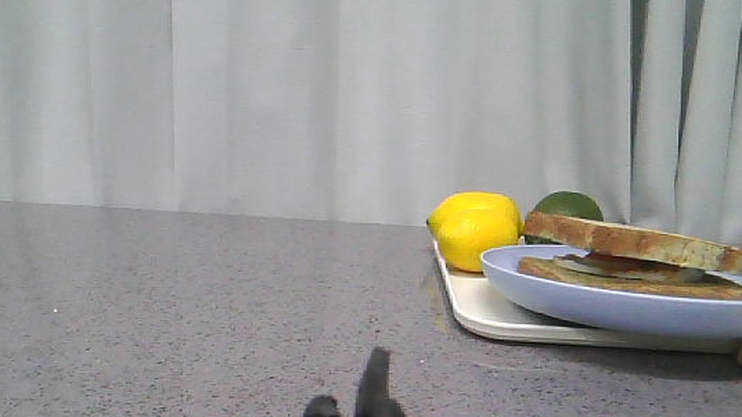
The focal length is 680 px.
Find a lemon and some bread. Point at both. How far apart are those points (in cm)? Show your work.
Lemon: at (472, 232), depth: about 57.6 cm
Bread: at (607, 238), depth: about 44.3 cm
Offset in the image plane: about 6.7 cm
Depth offset = 57.6 - 44.3 = 13.3 cm
Straight-line distance = sqrt(offset in the image plane^2 + depth offset^2) = sqrt(6.7^2 + 13.3^2) = 14.9 cm
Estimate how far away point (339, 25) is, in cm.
72.5
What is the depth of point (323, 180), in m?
0.781
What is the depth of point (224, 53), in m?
0.730
